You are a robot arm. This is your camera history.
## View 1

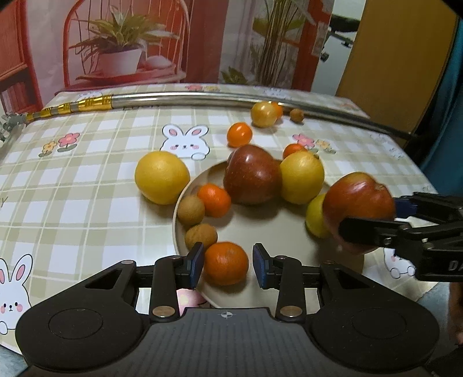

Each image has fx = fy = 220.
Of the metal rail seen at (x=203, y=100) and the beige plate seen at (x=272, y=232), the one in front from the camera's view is the beige plate.
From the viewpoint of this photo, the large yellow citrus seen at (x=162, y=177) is 7.7 inches away.
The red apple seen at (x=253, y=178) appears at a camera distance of 7.7 inches.
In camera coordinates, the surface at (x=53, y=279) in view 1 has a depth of 5.7 inches.
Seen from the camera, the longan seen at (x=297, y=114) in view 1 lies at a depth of 14.8 inches.
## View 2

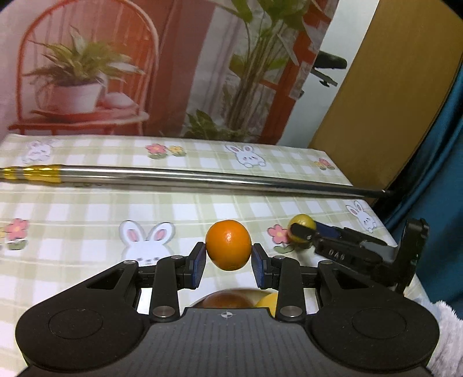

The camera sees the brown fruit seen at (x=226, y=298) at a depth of 7.2 inches.
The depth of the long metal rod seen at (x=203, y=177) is 13.4 inches.
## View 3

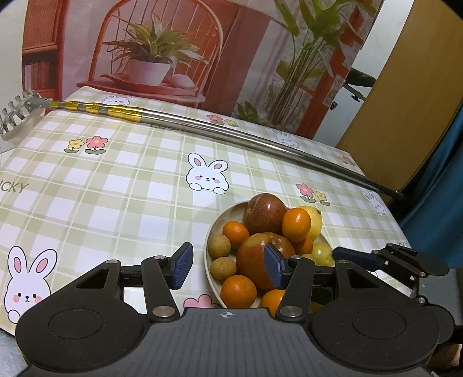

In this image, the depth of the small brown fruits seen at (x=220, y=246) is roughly 8.9 inches.
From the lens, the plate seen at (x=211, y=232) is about 9.5 inches away.
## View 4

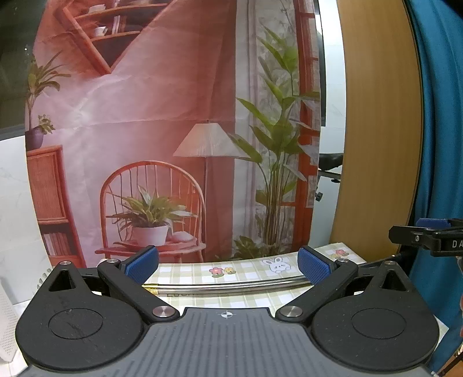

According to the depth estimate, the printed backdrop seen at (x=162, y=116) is 26.5 inches from the camera.
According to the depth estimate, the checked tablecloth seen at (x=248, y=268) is 25.5 inches from the camera.
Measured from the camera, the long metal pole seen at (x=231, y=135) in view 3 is 17.0 inches away.
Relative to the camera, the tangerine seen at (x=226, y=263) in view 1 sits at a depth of 5.8 inches.
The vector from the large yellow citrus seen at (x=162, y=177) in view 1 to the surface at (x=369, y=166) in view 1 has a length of 13.9 inches.
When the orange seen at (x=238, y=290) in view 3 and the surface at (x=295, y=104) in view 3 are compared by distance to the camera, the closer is the orange seen at (x=238, y=290) in view 3.
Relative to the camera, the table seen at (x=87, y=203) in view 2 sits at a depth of 10.4 inches.
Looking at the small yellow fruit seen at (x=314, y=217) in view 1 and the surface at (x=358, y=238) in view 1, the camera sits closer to the surface at (x=358, y=238) in view 1.
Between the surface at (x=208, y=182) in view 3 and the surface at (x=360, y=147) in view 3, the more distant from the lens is the surface at (x=360, y=147) in view 3.
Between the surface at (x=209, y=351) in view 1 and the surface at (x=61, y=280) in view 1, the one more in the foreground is the surface at (x=209, y=351) in view 1.
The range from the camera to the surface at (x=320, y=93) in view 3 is 28.2 inches.
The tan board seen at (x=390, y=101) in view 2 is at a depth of 17.4 inches.
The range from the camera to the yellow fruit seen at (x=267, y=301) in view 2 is 7.6 inches.
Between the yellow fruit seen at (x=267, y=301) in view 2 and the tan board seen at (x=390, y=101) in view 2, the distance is 24.4 inches.
